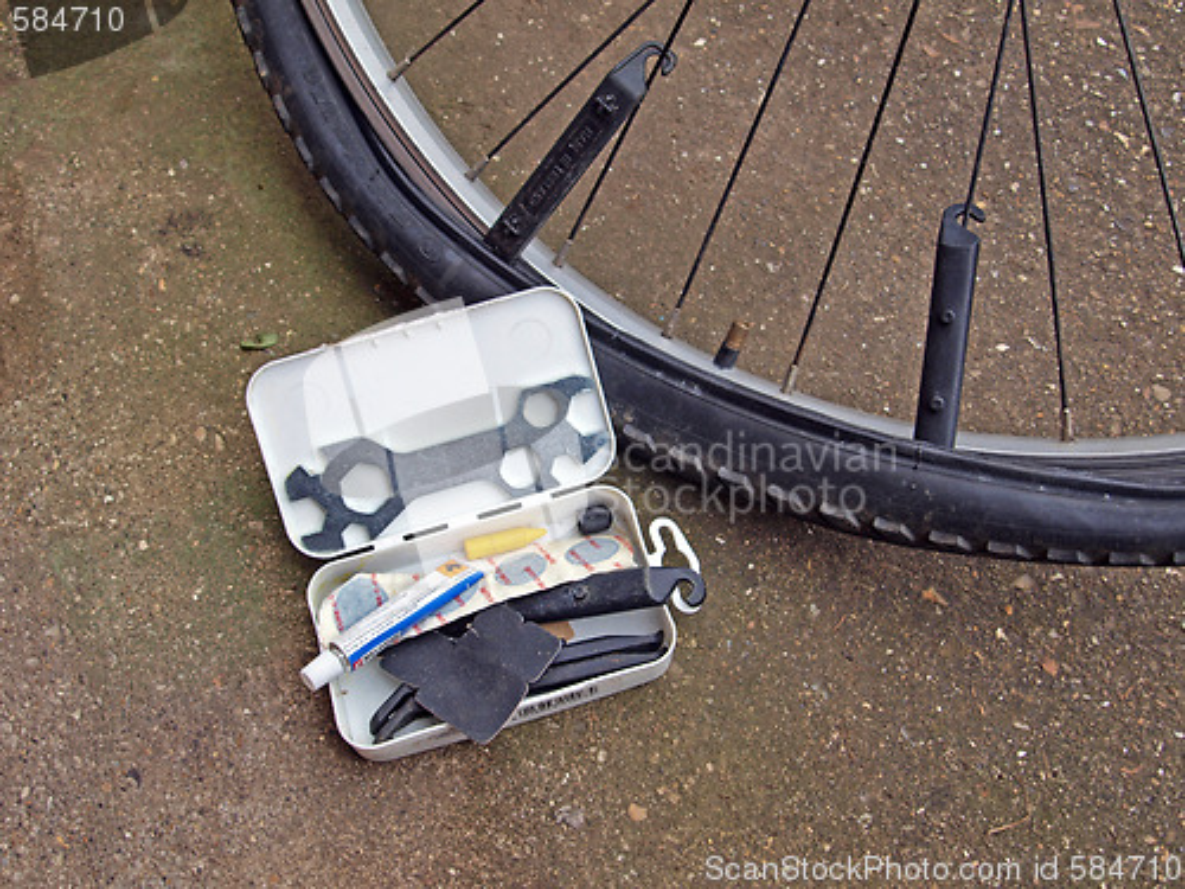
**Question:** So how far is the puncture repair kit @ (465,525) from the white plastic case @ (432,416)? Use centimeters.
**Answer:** 4.5 centimeters

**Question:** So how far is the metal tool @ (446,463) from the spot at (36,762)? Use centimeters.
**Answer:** 19.2 centimeters

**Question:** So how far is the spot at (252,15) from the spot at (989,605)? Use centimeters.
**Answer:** 38.3 centimeters

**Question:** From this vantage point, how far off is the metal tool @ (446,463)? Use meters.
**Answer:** 0.659 meters

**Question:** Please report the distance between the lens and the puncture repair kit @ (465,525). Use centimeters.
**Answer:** 65.6 centimeters

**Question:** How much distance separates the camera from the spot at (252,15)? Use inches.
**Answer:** 25.8 inches

